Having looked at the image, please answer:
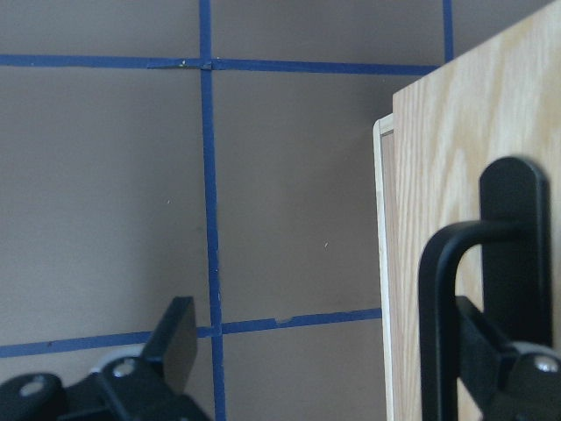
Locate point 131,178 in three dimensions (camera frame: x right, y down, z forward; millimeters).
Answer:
(-136, -27, 355)

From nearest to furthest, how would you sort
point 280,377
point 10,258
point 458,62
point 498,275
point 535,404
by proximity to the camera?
point 535,404
point 498,275
point 458,62
point 10,258
point 280,377

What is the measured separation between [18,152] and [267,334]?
0.265 metres

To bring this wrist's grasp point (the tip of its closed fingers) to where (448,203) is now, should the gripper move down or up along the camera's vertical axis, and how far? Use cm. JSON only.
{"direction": "up", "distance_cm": 4.1}

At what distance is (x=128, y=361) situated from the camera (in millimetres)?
102

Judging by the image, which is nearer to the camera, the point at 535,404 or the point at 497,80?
the point at 535,404

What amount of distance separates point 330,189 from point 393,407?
21.5 centimetres

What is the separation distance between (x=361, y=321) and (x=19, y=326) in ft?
0.990

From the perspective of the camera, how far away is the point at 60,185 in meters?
0.345

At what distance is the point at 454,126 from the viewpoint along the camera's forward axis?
0.211 metres

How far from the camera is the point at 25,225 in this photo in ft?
1.118

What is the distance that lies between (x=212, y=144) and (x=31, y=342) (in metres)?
0.227

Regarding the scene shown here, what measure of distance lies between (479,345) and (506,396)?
32 millimetres

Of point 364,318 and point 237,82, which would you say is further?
point 364,318

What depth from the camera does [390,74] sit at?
0.397m

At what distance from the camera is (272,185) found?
1.241ft

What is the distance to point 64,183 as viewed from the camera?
34.6 cm

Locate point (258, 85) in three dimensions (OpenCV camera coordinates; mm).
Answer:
(-27, -113, 374)

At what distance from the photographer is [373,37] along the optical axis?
393 mm

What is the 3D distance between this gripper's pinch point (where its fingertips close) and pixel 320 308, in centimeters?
23.8

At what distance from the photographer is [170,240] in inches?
14.29

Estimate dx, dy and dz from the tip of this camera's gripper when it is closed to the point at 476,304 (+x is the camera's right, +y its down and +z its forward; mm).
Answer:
(75, 5, 28)

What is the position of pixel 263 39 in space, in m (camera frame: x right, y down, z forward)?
(-0.022, -0.155, 0.373)

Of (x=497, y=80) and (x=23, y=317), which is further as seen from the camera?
(x=23, y=317)

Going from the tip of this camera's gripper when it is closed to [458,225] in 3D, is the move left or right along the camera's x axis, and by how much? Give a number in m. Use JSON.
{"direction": "right", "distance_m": 0.052}

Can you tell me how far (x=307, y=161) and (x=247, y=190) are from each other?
0.204 feet

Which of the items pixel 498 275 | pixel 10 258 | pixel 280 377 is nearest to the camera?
pixel 498 275
